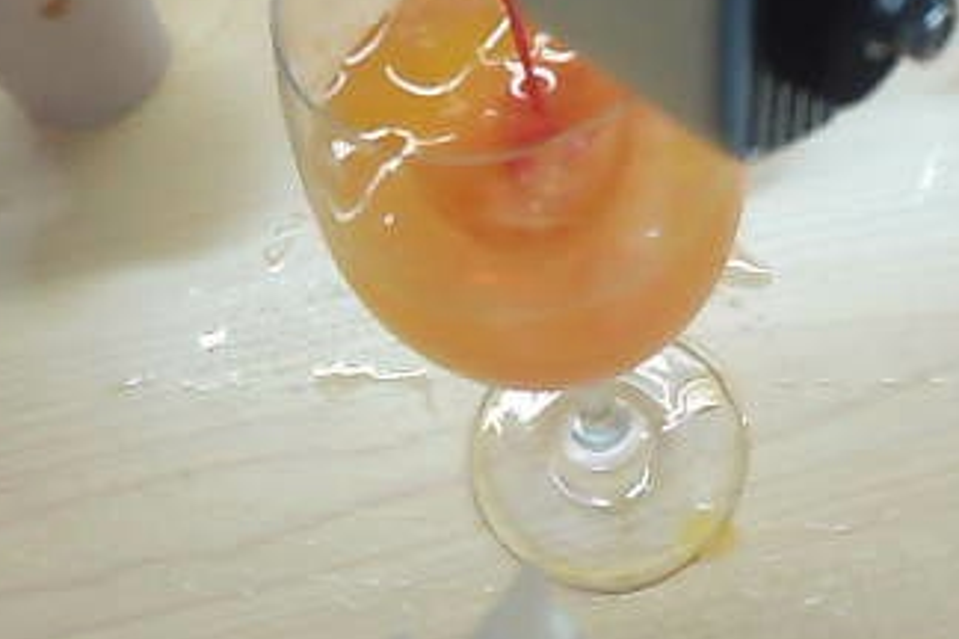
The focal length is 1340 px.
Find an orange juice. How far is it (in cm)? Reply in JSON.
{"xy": [531, 235], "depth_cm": 20.4}
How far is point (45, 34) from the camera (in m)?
0.401
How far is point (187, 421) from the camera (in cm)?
38.9
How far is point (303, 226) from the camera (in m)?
0.418
